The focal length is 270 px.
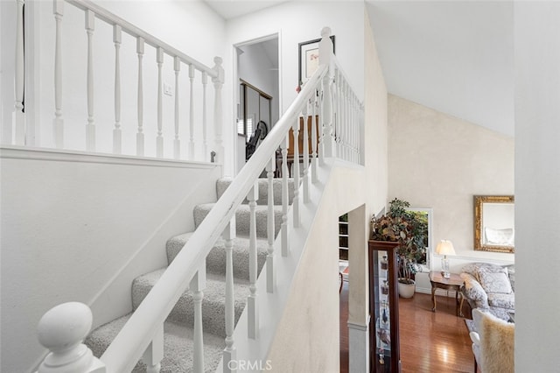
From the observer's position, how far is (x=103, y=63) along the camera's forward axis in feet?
7.64

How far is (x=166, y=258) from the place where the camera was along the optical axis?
176 centimetres

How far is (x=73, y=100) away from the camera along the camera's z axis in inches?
82.9

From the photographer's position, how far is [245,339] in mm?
993

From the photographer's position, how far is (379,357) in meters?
3.60

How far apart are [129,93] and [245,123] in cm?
191

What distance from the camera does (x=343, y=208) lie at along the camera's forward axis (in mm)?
2148

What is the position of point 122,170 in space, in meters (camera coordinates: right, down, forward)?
(-0.91, -0.09, 1.54)

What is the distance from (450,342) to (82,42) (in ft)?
21.1

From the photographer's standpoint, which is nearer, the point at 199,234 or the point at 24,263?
the point at 199,234

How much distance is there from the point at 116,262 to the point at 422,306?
631 centimetres

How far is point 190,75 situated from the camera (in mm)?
1995

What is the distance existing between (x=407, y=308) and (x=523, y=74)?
585 cm

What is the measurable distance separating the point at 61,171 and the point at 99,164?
0.58 ft

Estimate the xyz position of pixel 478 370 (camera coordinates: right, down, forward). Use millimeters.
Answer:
(2954, 2746, 3951)

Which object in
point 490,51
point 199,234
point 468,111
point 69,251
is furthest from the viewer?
point 468,111

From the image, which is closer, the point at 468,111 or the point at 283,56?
the point at 283,56

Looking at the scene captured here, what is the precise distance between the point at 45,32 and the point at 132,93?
2.41 ft

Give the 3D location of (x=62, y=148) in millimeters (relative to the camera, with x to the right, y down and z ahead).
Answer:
(-1070, -187, 1305)

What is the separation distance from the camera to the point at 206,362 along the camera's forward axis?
1083 mm

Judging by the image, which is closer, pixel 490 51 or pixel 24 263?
pixel 24 263

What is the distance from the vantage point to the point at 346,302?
5.79m

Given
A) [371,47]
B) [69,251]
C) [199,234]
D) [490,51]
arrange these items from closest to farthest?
[199,234]
[69,251]
[490,51]
[371,47]
